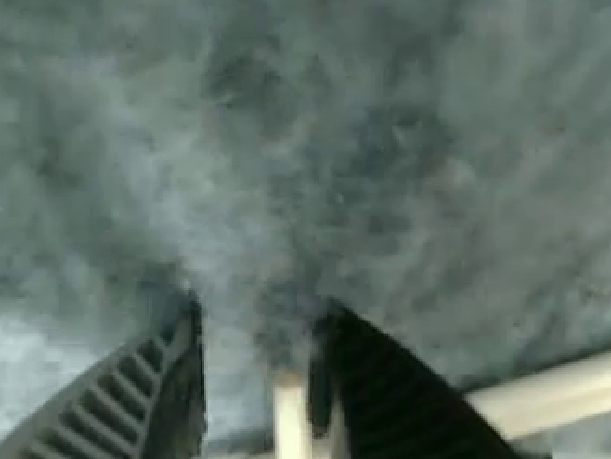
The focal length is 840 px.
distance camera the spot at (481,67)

approximately 98 mm

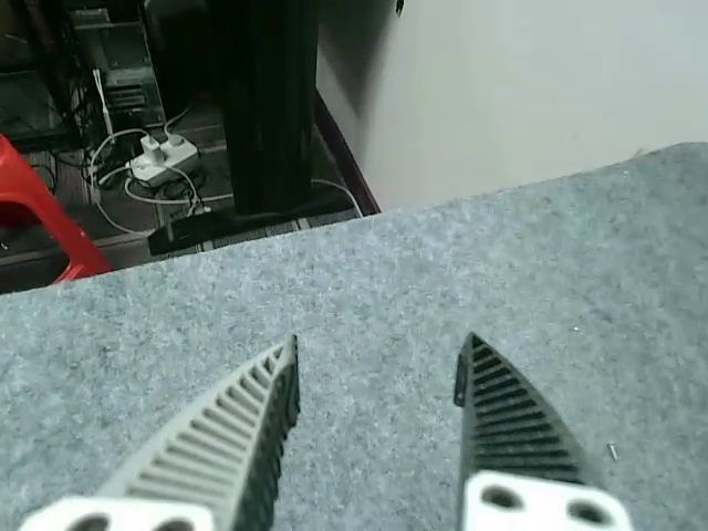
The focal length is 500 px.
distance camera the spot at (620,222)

approximately 398 mm

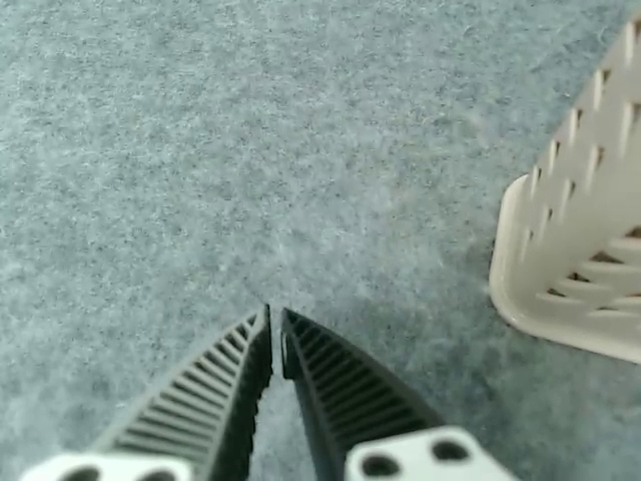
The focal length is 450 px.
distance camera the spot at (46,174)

approximately 208 mm

